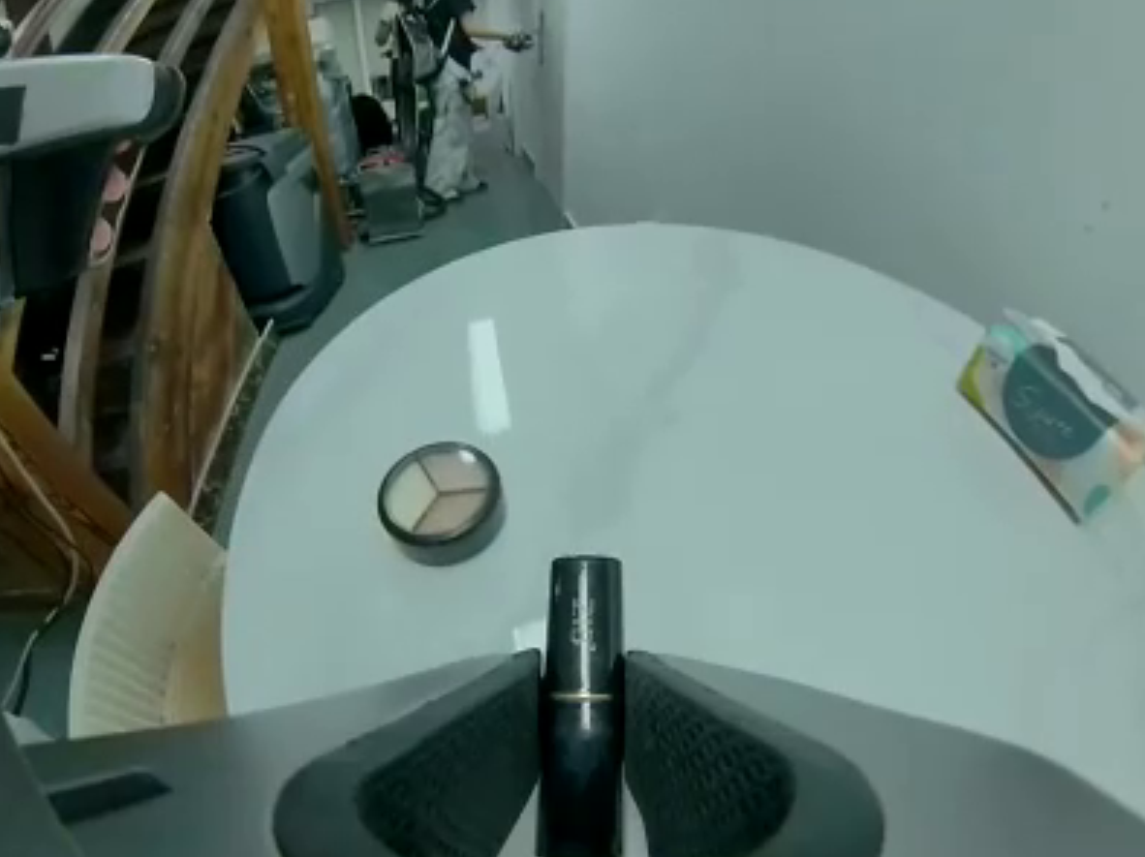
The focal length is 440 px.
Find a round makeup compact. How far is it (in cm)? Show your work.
Location: (437, 498)
Edges: (398, 546), (487, 458)
Size in the image = sqrt((487 - 398)^2 + (546 - 458)^2) = 125 px
True size ≈ 4.9 cm
Distance = focal length * true size / size in the image = 440 * 4.9 / 125 = 17.2 cm
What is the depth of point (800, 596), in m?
0.157
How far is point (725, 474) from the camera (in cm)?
19.6
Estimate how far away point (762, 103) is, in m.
0.618
